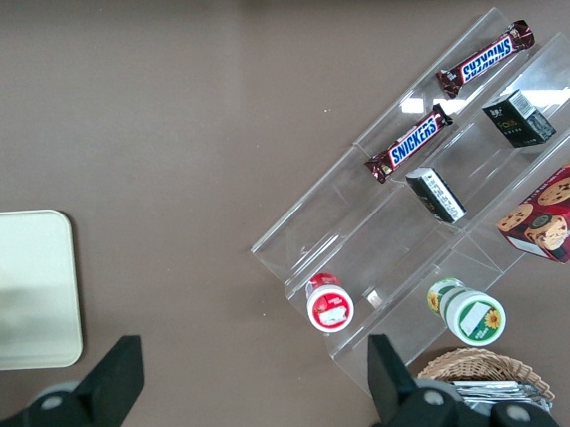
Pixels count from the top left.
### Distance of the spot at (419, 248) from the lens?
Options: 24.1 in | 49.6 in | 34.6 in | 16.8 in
24.1 in

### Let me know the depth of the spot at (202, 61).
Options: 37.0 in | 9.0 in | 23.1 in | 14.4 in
23.1 in

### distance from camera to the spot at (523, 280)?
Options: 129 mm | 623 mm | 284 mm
623 mm

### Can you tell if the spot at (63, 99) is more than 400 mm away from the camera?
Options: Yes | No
Yes

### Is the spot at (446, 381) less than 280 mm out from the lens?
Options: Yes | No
No

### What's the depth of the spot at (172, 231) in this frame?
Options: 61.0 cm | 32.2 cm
61.0 cm

